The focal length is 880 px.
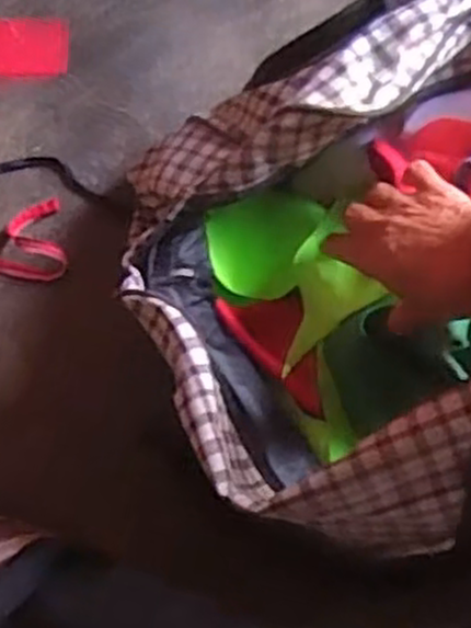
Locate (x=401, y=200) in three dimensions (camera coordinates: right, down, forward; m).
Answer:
(0.106, -0.073, 0.563)

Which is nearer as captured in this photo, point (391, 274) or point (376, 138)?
point (391, 274)

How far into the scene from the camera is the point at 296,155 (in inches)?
23.53

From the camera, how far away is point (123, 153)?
0.780 meters

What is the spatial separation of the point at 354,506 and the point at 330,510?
14mm

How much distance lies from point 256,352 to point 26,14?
0.404m

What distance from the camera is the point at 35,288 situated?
75.2 centimetres

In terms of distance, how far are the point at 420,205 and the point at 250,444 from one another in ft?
0.651

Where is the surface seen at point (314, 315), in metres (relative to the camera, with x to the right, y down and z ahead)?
(0.058, 0.000, 0.653)

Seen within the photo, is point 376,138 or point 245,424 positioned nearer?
point 245,424

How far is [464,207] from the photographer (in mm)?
538

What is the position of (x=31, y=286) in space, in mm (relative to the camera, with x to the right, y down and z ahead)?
(-176, -24, 752)

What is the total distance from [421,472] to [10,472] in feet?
1.148

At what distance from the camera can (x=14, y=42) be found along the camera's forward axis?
31.57 inches

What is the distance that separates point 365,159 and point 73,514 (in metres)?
0.365

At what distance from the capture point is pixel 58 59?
0.795 meters

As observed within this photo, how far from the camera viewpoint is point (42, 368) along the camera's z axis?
738 millimetres

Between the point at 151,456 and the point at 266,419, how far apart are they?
0.151 meters

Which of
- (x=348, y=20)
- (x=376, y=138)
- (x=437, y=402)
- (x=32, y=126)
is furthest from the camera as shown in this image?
(x=32, y=126)

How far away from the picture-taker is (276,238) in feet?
2.349

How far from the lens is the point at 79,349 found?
749mm

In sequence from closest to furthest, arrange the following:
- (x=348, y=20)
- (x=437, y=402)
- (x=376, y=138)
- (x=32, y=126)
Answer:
(x=437, y=402) < (x=348, y=20) < (x=376, y=138) < (x=32, y=126)
